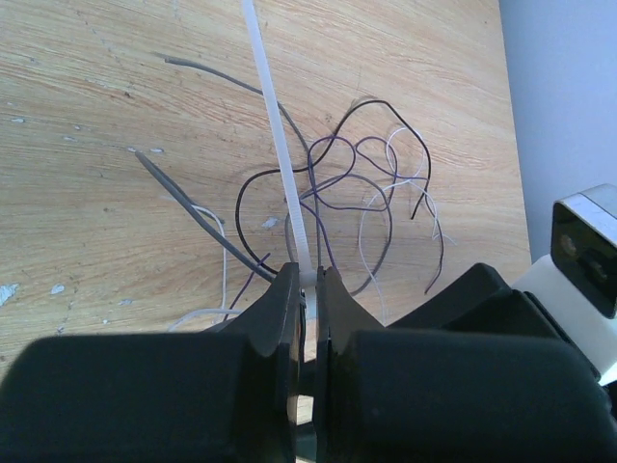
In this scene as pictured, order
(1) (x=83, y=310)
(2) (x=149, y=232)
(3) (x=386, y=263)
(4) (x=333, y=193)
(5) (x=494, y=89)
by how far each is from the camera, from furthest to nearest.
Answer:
(5) (x=494, y=89) → (3) (x=386, y=263) → (4) (x=333, y=193) → (2) (x=149, y=232) → (1) (x=83, y=310)

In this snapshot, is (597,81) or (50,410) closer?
(50,410)

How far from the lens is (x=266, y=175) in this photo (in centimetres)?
32.6

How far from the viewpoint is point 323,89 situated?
1.243 ft

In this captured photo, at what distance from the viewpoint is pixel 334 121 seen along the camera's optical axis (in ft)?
1.258

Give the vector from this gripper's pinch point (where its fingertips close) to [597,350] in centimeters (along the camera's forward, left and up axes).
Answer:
(0.4, -12.5, -3.1)

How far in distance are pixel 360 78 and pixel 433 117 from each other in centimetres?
13.9

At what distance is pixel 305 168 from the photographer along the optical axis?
1.160 feet

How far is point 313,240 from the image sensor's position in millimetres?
352

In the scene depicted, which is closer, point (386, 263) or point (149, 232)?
point (149, 232)

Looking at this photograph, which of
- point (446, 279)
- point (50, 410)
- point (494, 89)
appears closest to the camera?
point (50, 410)

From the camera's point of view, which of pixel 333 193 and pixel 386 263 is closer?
pixel 333 193

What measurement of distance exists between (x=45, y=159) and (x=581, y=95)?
0.779 meters

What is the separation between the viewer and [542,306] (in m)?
0.176

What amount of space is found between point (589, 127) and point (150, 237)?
719 millimetres

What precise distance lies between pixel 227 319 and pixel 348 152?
0.209m

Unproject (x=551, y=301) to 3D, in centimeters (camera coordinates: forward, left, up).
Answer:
(17.4, -11.3, -3.2)

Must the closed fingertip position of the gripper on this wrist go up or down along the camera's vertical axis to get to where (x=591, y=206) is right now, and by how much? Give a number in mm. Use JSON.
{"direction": "up", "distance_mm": 28}

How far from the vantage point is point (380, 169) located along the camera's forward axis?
42.0 cm

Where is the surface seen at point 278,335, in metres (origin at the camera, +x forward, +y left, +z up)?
(0.079, 0.006, -0.021)

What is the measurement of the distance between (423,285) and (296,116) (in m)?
0.247

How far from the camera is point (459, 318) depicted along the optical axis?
7.09 inches

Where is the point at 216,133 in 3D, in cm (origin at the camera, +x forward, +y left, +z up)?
(30.0, 7.4, 7.9)

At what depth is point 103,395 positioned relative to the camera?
0.101ft

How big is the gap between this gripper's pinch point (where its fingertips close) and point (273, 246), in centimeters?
17.5

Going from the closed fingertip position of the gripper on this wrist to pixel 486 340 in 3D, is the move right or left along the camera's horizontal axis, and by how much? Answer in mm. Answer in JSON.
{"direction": "right", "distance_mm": 22}

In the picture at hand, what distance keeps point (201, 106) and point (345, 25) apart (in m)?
0.212
